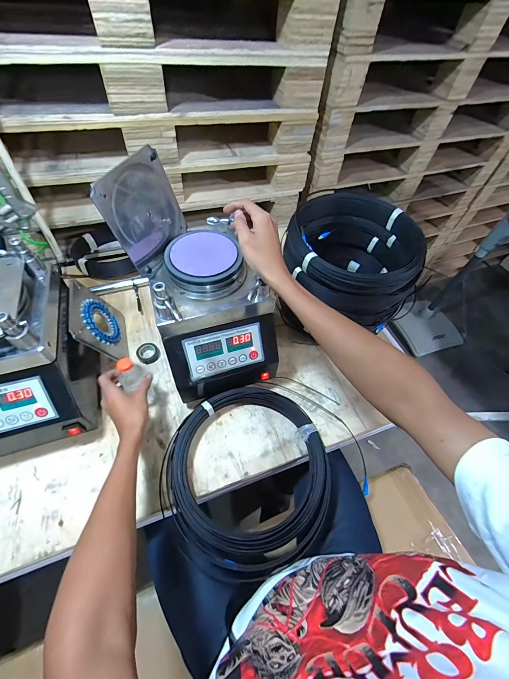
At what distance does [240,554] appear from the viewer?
1.682 ft

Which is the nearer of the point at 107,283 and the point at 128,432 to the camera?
the point at 128,432

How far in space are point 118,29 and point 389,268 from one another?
32.30 inches

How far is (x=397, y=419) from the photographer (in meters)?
0.351

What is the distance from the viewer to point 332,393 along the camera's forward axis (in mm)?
678

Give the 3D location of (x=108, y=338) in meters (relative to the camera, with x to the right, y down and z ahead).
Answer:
(-0.337, -0.003, 0.649)

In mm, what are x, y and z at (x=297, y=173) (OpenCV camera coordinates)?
(152, -586, 989)

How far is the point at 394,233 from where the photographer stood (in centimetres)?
70.0

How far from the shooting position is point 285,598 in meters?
0.363

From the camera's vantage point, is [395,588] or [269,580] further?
[269,580]

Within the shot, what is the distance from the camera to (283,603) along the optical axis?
357 millimetres

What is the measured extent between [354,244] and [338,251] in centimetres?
4.8

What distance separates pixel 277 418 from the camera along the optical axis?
641 mm

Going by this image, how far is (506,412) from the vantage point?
1579 millimetres

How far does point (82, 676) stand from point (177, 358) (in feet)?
1.266

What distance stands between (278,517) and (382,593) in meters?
0.464

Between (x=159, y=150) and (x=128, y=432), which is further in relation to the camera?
(x=159, y=150)

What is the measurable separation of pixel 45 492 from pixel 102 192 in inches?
21.74

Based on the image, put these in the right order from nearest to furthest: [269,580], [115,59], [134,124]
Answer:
[269,580]
[115,59]
[134,124]

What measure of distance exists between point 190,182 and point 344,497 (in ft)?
3.465

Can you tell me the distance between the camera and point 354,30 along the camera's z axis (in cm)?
72.0

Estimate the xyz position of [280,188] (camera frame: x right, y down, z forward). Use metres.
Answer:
(0.093, -0.537, 0.999)

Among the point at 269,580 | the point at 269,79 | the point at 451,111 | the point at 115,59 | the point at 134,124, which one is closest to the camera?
the point at 269,580
